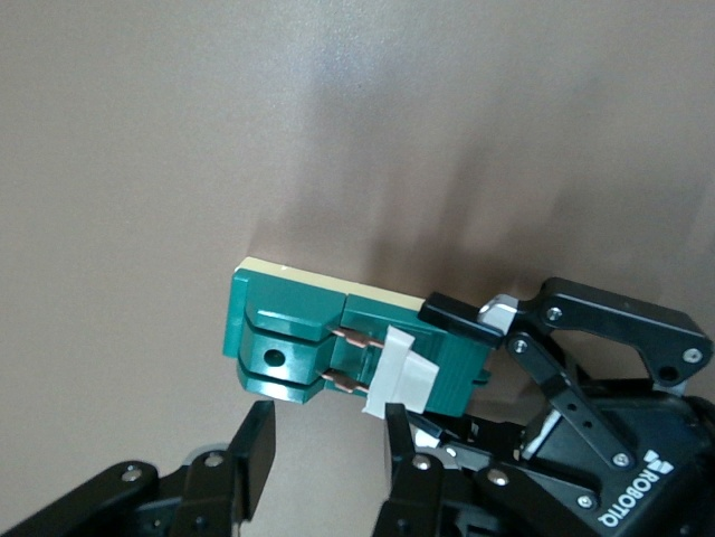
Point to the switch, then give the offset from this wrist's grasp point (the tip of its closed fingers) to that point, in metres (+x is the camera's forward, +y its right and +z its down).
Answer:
(293, 337), offset (0.012, -0.016, -0.033)

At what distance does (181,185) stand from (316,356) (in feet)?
0.337

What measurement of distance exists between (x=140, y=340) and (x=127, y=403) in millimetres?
44

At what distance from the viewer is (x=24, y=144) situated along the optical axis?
0.200m

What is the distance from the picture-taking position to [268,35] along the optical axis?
17.7cm

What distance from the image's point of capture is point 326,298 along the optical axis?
190 mm

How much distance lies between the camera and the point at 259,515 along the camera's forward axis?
26.9cm

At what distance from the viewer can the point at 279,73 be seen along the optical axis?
182 millimetres

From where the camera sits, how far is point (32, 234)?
21.5cm

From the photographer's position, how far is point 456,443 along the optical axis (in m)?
0.198

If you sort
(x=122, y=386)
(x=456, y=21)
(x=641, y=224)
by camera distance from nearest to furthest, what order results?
1. (x=456, y=21)
2. (x=641, y=224)
3. (x=122, y=386)

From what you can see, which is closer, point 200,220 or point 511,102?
point 511,102

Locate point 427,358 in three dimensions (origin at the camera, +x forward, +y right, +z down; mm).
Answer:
(191, 30, 39)

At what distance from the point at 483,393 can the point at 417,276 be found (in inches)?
2.95

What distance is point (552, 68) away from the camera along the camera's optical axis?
0.571 ft

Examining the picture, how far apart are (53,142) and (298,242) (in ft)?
0.402

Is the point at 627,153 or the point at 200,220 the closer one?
the point at 627,153

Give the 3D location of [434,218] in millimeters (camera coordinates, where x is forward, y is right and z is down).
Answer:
(199, 34, -24)
